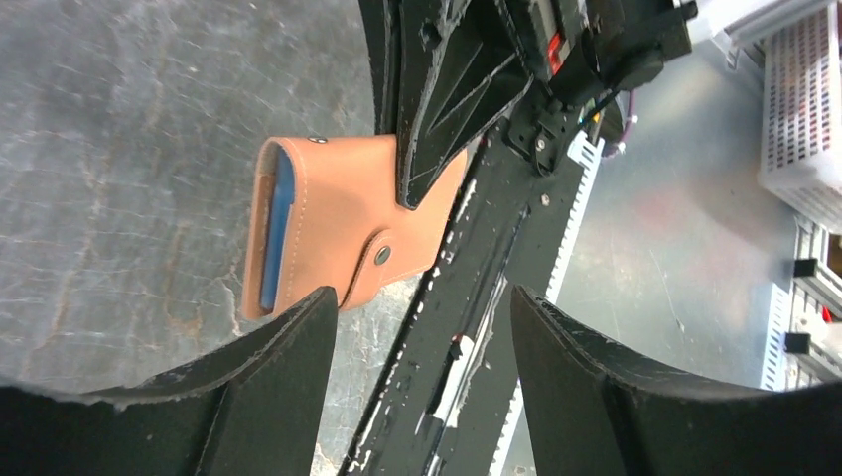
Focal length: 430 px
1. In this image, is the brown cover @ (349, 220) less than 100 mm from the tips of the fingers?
yes
